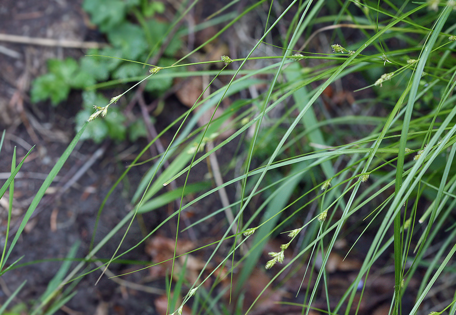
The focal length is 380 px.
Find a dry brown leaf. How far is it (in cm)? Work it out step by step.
Position in the image: (341, 263)
Edge pixels: (326, 262), (360, 265)
Size in pixels = sqrt((360 - 326)^2 + (265 - 262)^2) = 34 px
Real size: about 3.0 cm
Depth = focal length * real size / size in pixels = 380 * 3.0 / 34 = 33.5 cm
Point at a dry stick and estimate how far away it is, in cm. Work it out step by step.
Position in the image: (66, 185)
Edge pixels: (11, 232), (108, 144)
Size in pixels = sqrt((108 - 11)^2 + (232 - 144)^2) = 131 px
Real size: about 11.8 cm
Depth = focal length * real size / size in pixels = 380 * 11.8 / 131 = 34.2 cm
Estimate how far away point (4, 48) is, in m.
0.34
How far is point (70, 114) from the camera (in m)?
0.35
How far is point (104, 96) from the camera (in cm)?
34.7
